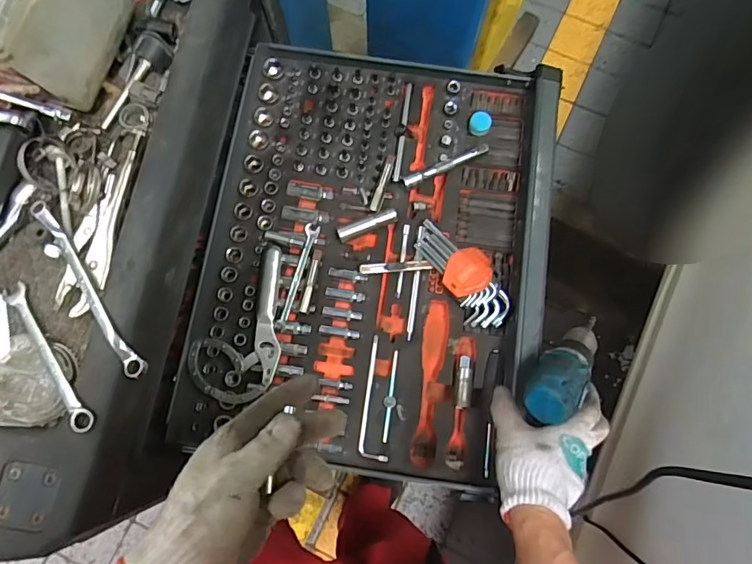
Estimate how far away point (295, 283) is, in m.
0.607
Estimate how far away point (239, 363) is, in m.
0.584
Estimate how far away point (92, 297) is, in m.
0.429
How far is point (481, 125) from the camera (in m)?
0.641
